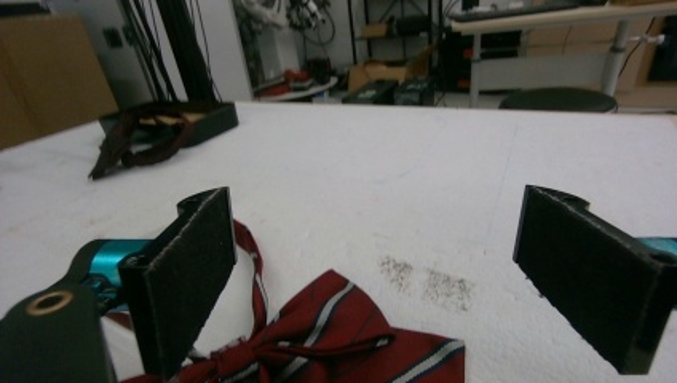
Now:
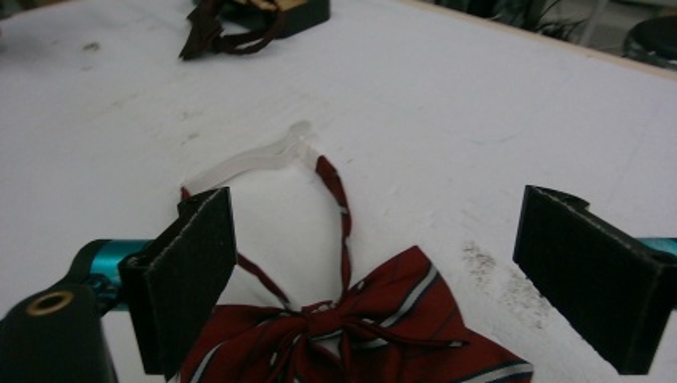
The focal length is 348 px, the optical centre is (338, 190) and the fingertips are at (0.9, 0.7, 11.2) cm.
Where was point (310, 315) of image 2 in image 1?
[219, 355]
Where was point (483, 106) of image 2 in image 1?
[379, 156]
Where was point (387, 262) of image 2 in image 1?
[303, 290]
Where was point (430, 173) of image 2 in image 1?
[339, 212]
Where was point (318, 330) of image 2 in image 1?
[229, 368]
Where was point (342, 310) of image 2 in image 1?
[255, 341]
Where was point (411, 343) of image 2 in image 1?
[335, 355]
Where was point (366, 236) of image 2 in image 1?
[283, 278]
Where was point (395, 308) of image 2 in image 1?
[311, 325]
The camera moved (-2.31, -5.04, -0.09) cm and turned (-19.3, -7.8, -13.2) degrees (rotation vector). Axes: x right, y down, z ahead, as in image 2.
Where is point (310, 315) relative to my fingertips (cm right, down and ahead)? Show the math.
In image 1: (219, 355)
Lens distortion: small
Without the rotation = (219, 355) rotated by (19.3, 7.8, 13.2) degrees = (259, 202)
Parallax in y = 202 − 315 = -113 px
Pixels from centre = 202 − 190 = 12 px
Depth = (focal length × move down − pixels from centre × move ahead) ÷ parallax = (348 × (-5.04) − 12 × (-0.09)) ÷ (-113) = (-1753.92 − (-1.08)) ÷ (-113) = -1752.84 ÷ (-113) = 15.5 cm
Right of the camera = (x − centre x) × depth ÷ focal length = (310 − 338) × 15.5 ÷ 348 = -1.2 cm
Down from the camera = (y − centre y) × depth ÷ focal length = (315 − 190) × 15.5 ÷ 348 = 5.6 cm
From the fingertips = (right, down, depth) − fingertips = (-1.2, 5.6, 15.5) − (0.9, 0.7, 11.2) = (-2.1, 4.9, 4.3) cm
If I closed now, would that point be between the fingertips? no
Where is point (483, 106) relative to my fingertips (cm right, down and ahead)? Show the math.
In image 1: (379, 156)
Lens distortion: small
Without the rotation = (379, 156) rotated by (19.3, 7.8, 13.2) degrees = (457, 45)
Parallax in y = 45 − 106 = -61 px
Pixels from centre = 45 − 190 = -145 px
Depth = (focal length × move down − pixels from centre × move ahead) ÷ parallax = (348 × (-5.04) − (-145) × (-0.09)) ÷ (-61) = (-1753.92 − 13.05) ÷ (-61) = -1766.97 ÷ (-61) = 29.0 cm
Right of the camera = (x − centre x) × depth ÷ focal length = (483 − 338) × 29.0 ÷ 348 = 12.1 cm
Down from the camera = (y − centre y) × depth ÷ focal length = (106 − 190) × 29.0 ÷ 348 = -7.0 cm
From the fingertips = (right, down, depth) − fingertips = (12.1, -7.0, 29.0) − (0.9, 0.7, 11.2) = (11.2, -7.7, 17.8) cm
If I closed now, would that point be between the fingertips? no
